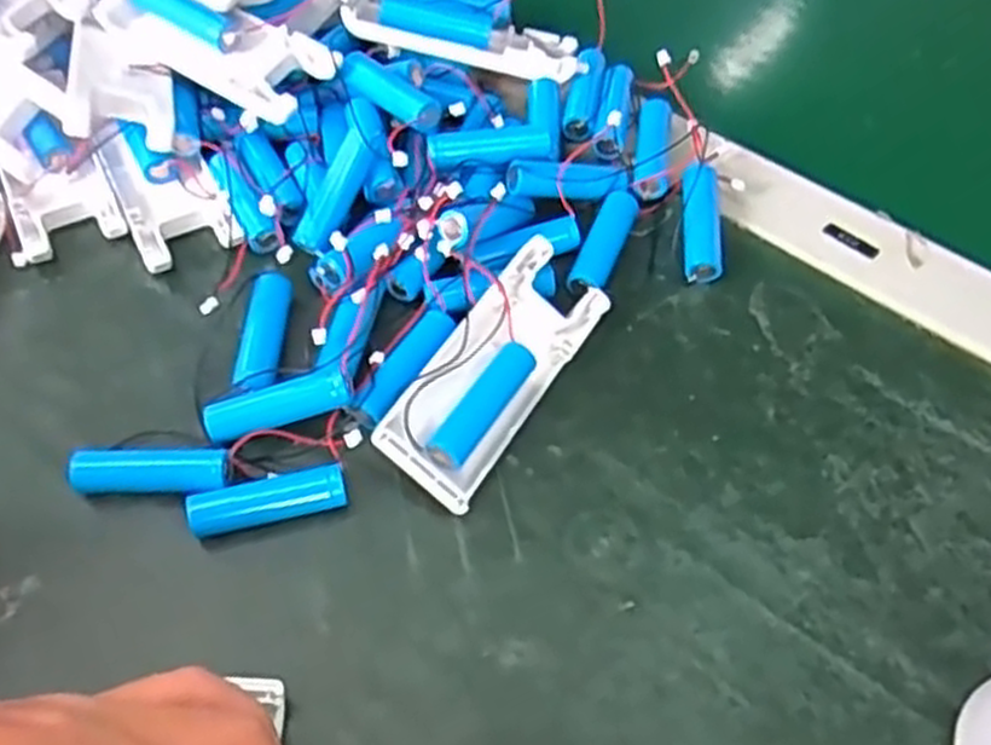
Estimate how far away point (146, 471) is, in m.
0.300
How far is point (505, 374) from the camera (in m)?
0.319
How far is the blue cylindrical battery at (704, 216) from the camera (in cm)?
37.2
